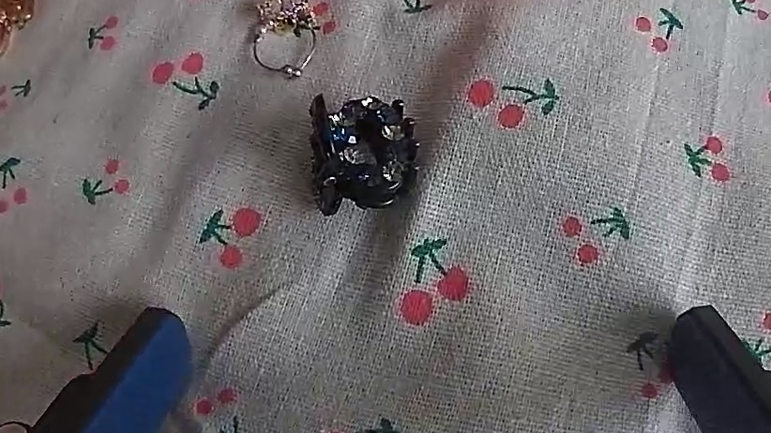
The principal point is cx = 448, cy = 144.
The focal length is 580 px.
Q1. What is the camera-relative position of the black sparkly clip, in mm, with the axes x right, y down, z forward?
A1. (-13, 0, 110)

